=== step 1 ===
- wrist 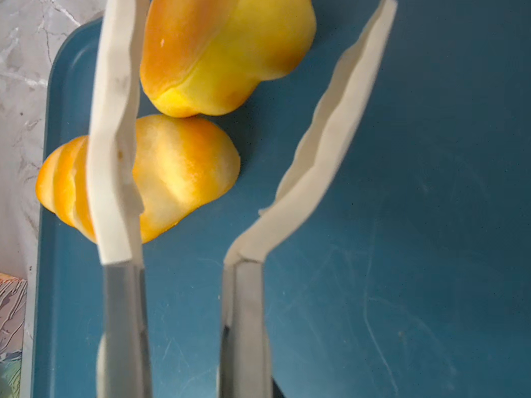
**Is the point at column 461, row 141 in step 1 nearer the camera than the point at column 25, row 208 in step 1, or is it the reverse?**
the point at column 461, row 141 in step 1

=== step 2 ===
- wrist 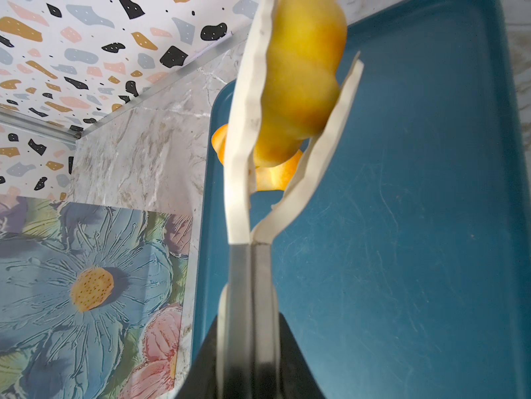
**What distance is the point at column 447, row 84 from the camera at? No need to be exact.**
0.17 metres

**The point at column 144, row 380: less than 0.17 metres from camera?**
no

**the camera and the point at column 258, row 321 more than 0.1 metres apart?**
no

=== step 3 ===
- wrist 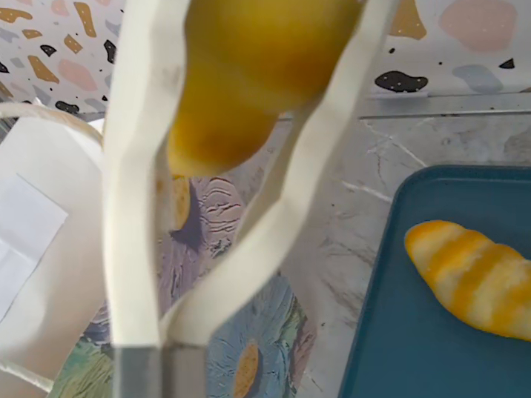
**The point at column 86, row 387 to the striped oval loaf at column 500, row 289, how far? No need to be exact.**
0.30 metres

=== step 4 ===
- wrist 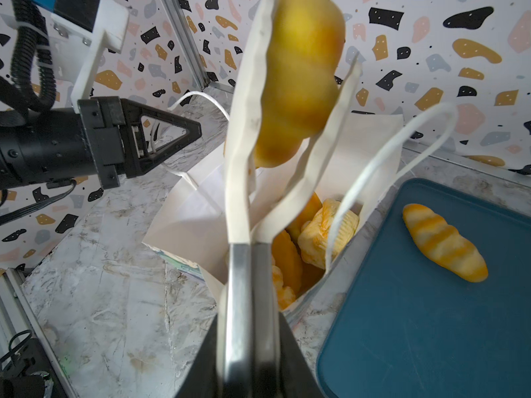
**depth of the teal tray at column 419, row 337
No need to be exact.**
0.33 metres

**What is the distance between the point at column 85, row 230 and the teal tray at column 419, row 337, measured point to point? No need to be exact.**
0.70 metres

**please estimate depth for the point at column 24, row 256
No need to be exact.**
0.52 metres

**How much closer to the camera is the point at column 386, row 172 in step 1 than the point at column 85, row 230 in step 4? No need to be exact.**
0.38 metres

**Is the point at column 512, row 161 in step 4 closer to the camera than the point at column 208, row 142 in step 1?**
no

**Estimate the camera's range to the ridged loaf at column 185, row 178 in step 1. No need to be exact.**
0.14 metres

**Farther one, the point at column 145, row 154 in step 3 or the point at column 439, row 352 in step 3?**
the point at column 439, row 352 in step 3

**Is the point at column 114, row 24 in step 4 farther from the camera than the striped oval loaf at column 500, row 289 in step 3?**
no

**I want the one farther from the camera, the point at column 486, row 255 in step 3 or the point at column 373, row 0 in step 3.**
the point at column 486, row 255 in step 3

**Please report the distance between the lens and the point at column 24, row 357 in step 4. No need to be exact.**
0.39 metres

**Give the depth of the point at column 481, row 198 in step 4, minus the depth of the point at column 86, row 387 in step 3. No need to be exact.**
0.24 metres

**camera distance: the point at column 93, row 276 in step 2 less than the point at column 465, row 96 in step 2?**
no

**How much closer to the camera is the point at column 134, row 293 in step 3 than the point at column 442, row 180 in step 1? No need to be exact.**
0.07 metres

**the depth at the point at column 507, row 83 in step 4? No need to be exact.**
0.37 metres

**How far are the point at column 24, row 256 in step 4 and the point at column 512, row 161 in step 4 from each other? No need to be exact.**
1.09 metres

